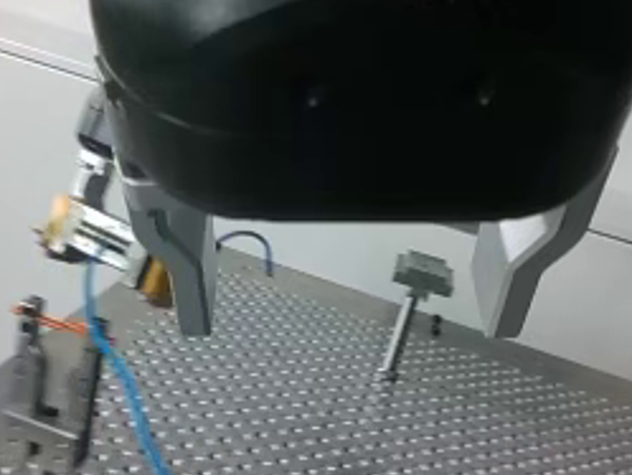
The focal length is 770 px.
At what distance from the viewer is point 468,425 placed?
0.609 meters

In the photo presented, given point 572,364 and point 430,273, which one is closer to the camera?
point 430,273

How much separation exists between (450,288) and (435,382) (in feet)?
0.388

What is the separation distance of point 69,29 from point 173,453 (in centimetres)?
121.3

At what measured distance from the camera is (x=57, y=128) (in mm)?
1335

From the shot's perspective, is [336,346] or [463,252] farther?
[463,252]

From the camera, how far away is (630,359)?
3.945 ft

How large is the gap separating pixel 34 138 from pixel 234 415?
971 mm

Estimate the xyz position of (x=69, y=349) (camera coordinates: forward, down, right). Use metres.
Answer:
(0.288, 0.042, -0.093)

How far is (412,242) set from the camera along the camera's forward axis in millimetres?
1210

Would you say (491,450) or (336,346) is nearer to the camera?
(491,450)

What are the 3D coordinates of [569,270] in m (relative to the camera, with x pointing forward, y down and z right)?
(1.190, 0.051, 0.386)

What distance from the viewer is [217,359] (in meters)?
0.601

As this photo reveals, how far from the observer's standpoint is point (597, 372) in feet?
2.521

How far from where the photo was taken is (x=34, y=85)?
132.1 cm

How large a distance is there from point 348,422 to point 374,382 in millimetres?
73

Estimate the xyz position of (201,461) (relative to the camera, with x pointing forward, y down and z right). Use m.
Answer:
(0.481, 0.142, -0.072)

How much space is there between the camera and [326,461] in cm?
51.5

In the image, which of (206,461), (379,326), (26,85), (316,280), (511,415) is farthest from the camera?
(26,85)

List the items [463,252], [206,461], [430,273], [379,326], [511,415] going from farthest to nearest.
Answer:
[463,252]
[379,326]
[511,415]
[430,273]
[206,461]

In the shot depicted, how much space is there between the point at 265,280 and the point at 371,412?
22.2cm

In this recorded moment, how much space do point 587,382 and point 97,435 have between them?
47.5 centimetres

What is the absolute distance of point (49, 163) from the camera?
1360mm
